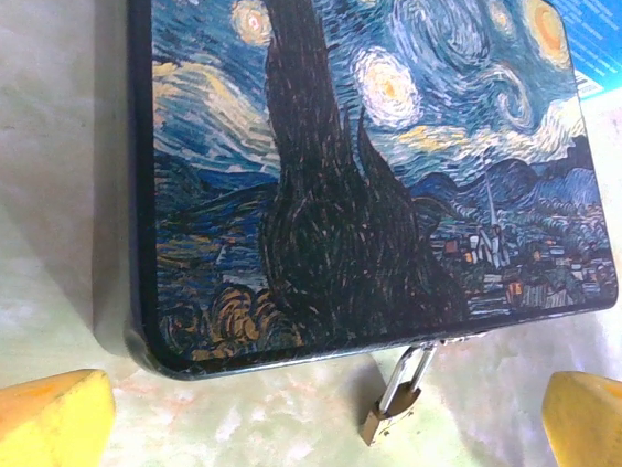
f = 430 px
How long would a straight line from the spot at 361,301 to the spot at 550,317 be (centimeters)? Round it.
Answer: Close to 11 centimeters.
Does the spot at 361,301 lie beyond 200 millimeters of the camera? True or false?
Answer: False.
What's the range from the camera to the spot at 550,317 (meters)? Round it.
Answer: Roughly 0.19 meters.
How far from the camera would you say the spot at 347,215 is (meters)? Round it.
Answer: It's 0.13 meters away.
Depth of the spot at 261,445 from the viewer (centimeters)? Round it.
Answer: The depth is 19 centimeters.
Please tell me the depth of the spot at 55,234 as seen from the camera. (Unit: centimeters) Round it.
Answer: 17 centimeters, roughly.
